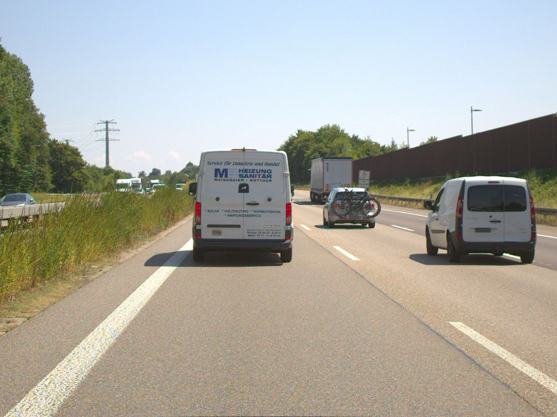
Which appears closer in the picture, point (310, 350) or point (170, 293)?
point (310, 350)

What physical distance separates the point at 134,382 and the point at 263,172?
13016 millimetres

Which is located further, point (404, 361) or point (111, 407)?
point (404, 361)

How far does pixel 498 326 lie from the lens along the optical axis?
1332 cm

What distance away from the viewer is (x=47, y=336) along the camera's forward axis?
1202cm

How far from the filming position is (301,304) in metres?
15.5

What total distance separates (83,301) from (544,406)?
838 cm

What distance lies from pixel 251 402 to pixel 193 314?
19.5ft

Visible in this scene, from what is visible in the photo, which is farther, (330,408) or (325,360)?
(325,360)

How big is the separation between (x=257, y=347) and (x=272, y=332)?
1247 mm

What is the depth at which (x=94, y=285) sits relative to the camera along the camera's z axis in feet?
60.2

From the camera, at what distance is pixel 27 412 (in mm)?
8005

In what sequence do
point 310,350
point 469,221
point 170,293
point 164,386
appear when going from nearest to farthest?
point 164,386
point 310,350
point 170,293
point 469,221

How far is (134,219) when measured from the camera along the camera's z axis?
101 feet

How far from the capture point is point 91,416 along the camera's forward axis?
7.91 m

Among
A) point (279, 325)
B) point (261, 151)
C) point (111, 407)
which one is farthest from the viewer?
point (261, 151)

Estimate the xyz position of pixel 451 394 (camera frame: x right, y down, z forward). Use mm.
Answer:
(1287, 1377, 8882)

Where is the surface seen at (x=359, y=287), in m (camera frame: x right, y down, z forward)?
(1.25, 1.21, 18.42)

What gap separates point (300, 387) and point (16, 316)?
586 centimetres

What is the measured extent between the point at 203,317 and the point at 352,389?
16.5 feet

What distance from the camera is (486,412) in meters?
8.29

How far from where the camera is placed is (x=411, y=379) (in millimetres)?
9543

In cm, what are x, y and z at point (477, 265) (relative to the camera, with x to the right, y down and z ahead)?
(395, 113, 2379)
